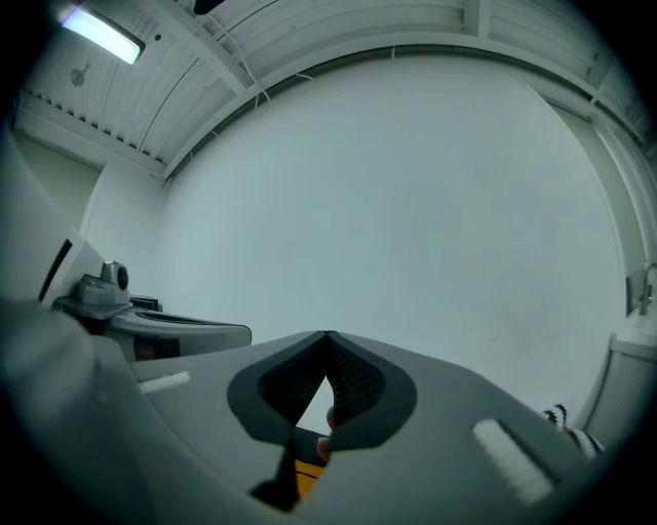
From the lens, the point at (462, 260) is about 337 mm away.
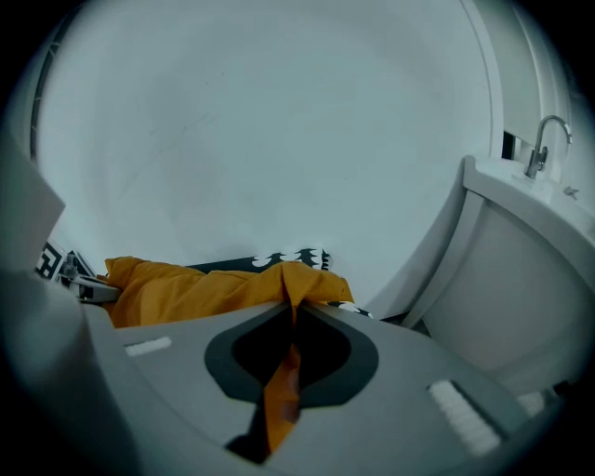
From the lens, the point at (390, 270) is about 368 mm away.
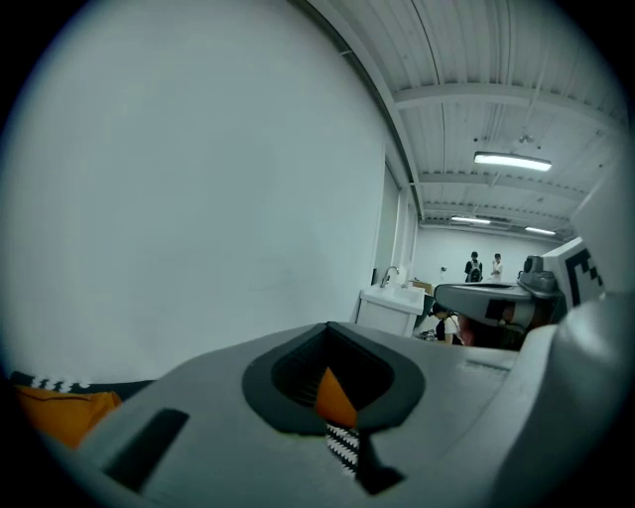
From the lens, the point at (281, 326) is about 595 mm away.
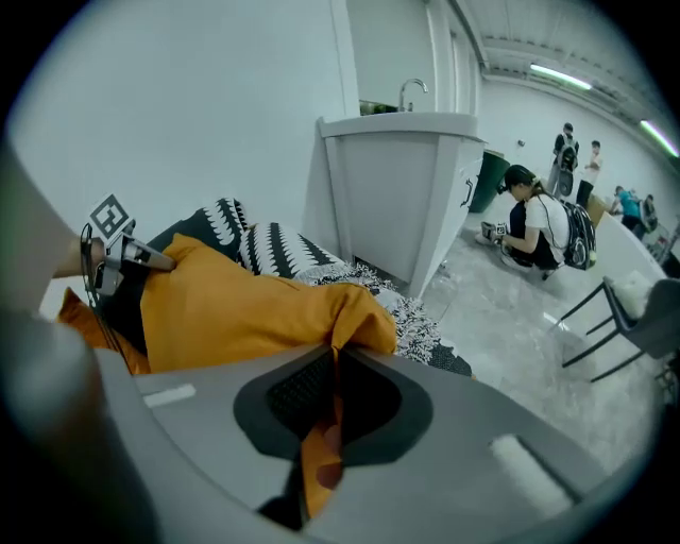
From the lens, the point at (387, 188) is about 483 mm away.
